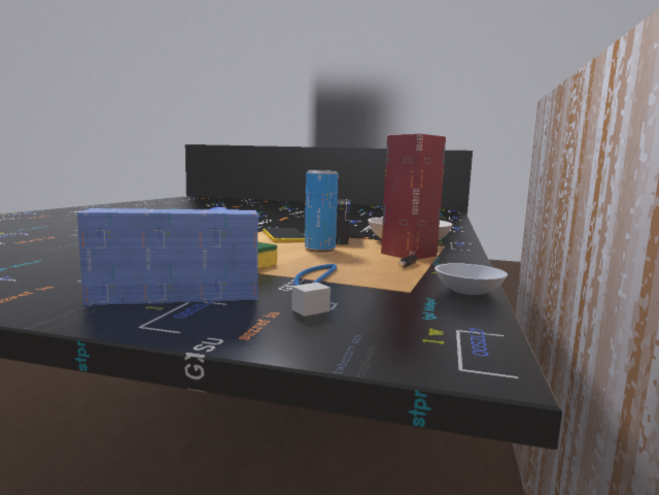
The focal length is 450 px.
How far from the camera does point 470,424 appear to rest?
292 millimetres

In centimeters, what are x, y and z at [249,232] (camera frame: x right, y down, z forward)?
(-8.2, -1.5, 46.2)

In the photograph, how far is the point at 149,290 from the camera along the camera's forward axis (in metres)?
0.451

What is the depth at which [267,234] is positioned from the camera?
35.62 inches

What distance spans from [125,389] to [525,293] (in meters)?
1.611

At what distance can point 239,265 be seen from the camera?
46.6 cm

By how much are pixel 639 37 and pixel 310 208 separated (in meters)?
0.615

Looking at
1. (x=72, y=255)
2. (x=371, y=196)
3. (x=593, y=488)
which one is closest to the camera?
(x=72, y=255)

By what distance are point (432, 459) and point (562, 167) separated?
989mm

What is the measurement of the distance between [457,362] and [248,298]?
228 mm

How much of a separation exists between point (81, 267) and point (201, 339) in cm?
16.0

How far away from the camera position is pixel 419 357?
0.345 m

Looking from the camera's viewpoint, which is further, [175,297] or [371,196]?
[371,196]

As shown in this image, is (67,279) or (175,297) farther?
(67,279)

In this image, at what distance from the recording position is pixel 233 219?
1.498ft

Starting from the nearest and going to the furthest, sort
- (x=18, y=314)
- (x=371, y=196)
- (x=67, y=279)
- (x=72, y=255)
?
1. (x=18, y=314)
2. (x=67, y=279)
3. (x=72, y=255)
4. (x=371, y=196)

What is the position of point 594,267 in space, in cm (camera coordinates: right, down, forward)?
(51.8, 3.9, 88.3)

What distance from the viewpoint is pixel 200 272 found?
459 millimetres

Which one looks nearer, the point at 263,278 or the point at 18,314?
the point at 18,314

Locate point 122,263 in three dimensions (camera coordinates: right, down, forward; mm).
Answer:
(-202, 16, 441)

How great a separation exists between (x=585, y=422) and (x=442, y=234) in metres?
0.461

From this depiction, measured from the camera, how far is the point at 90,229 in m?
0.429

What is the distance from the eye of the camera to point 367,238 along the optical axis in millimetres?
925
